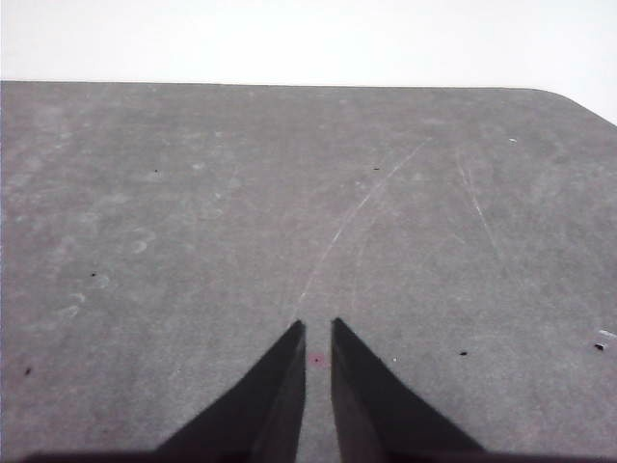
- farther item, pixel <483, 391> vs pixel <471, 128>: Pixel <471, 128>
- range pixel <124, 402> to pixel <421, 181>: 33.5 centimetres
- distant one of pixel <263, 68>, pixel <575, 417>: Pixel <263, 68>
- depth of pixel <570, 159>: 51.9 centimetres
- depth at pixel <124, 402>: 22.8 centimetres
